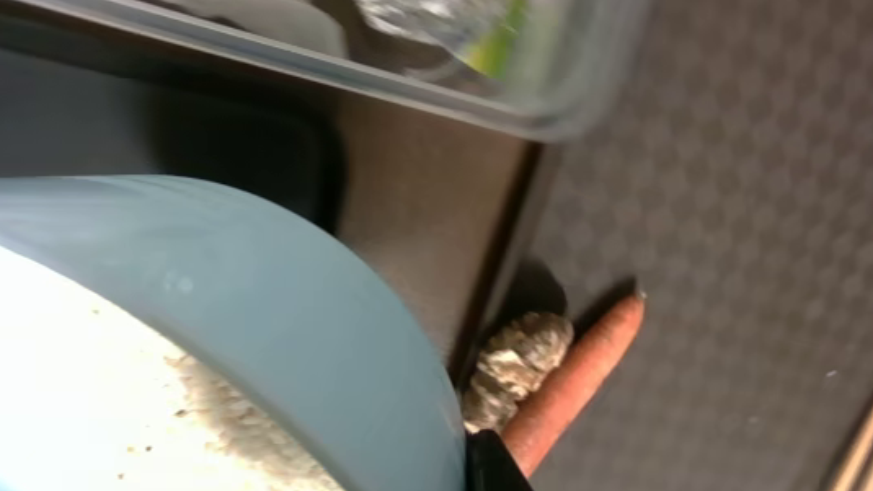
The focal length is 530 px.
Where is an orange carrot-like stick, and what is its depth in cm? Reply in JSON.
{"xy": [557, 403], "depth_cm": 23.1}
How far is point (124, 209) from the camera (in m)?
0.071
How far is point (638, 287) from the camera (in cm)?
25.1
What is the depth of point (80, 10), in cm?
17.9
